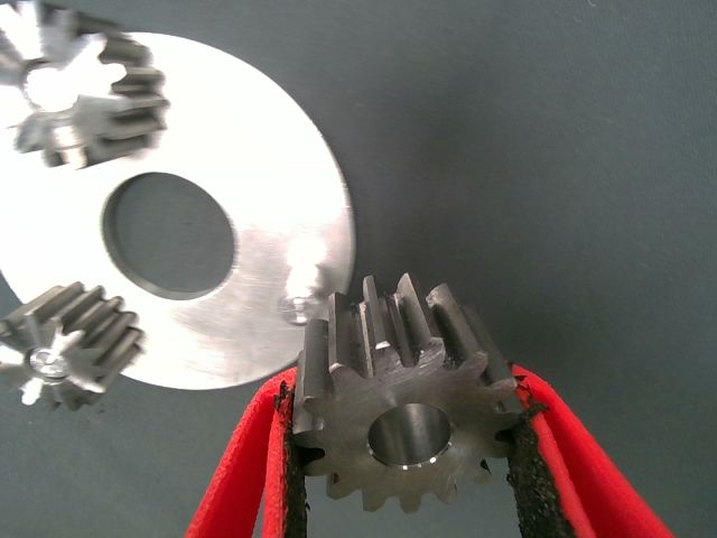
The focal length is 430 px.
Q1. What's the depth of the spot at <369, 31> in this frame in millimetres?
A1. 143 millimetres

Q2. What's the depth of the plate at <259, 168> in this frame in millimetres?
A2. 154 millimetres

Q3. What's the depth of the spot at <195, 392> in this frame in millimetres?
A3. 200 millimetres

Q4. What's the depth of the spot at <457, 151> in this frame in millimetres?
A4. 158 millimetres

